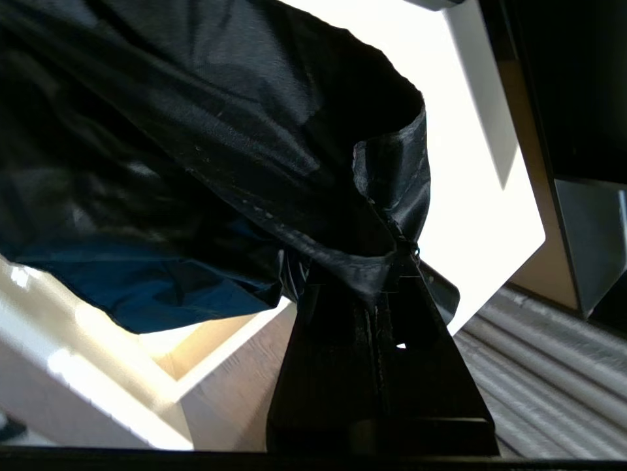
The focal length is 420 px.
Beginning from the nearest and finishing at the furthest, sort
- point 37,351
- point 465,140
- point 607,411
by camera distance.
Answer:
point 37,351
point 465,140
point 607,411

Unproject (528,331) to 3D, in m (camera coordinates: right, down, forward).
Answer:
(0.361, 0.162, 0.696)

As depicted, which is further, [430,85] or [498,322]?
[498,322]

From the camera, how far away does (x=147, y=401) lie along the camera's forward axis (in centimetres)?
35.1

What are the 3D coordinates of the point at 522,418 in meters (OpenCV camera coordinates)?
(0.314, 0.275, 0.620)

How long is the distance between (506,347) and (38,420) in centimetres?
79.4

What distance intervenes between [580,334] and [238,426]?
2.277 ft

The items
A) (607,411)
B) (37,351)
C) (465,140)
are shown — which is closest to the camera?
(37,351)

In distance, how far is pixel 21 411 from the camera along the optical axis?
2.227 ft

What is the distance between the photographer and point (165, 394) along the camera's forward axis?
15.26 inches

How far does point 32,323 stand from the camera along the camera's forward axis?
11.43 inches

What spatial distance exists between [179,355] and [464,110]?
38.3 centimetres

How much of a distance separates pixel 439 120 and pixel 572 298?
0.46m

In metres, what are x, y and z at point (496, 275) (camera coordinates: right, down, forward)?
(0.222, 0.048, 0.505)

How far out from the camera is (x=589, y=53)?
42.7 centimetres

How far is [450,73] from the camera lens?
1.240 feet

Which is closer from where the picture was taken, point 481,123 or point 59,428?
point 481,123

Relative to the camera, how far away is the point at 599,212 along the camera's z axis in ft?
1.99

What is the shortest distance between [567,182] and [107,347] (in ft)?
1.82

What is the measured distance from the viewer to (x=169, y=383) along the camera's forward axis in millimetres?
409

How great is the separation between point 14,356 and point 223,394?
38.2 cm

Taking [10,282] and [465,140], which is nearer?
[10,282]

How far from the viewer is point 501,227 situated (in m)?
0.48
